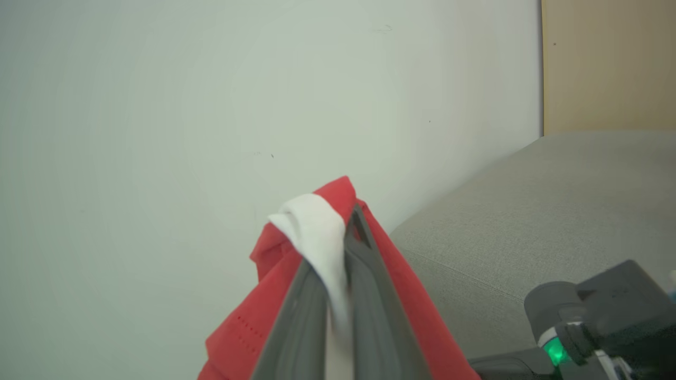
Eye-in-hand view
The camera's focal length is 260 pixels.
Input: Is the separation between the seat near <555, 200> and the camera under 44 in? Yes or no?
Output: yes
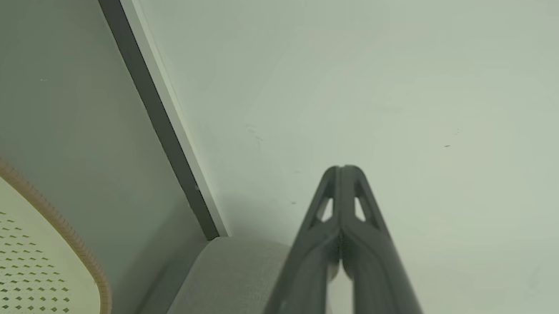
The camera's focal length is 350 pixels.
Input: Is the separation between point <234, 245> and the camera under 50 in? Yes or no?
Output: yes
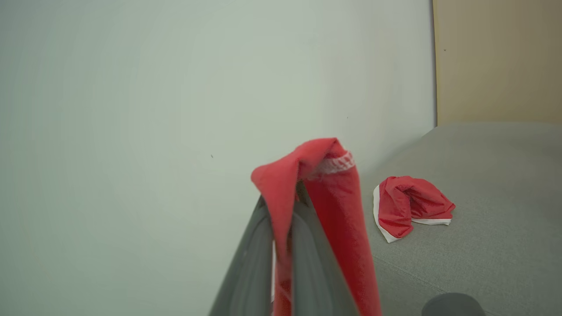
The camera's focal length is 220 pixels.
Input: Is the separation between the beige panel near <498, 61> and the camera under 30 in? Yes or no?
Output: no
